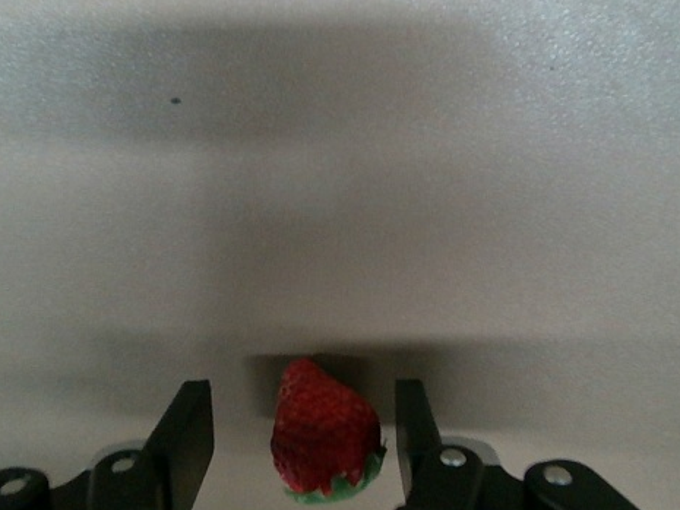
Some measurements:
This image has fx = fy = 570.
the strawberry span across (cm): 2.9
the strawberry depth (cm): 14.7
